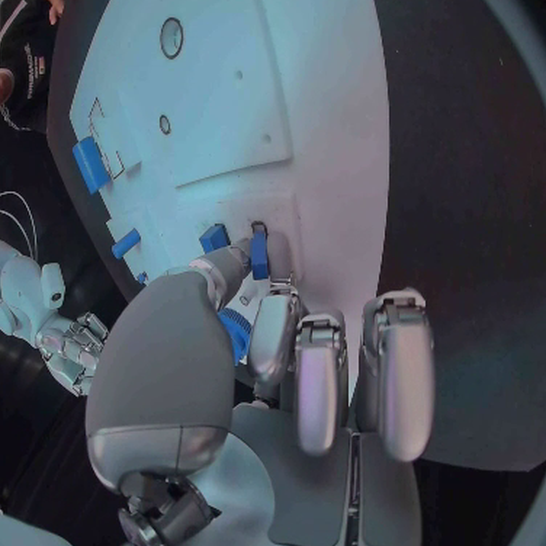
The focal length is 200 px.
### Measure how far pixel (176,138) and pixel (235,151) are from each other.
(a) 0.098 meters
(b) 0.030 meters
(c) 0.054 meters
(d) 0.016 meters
c

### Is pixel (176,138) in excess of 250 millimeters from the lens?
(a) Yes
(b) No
b

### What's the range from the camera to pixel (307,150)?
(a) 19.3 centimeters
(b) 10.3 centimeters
b

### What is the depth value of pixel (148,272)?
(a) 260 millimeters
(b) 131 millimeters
a

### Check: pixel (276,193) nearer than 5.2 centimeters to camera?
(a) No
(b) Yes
a

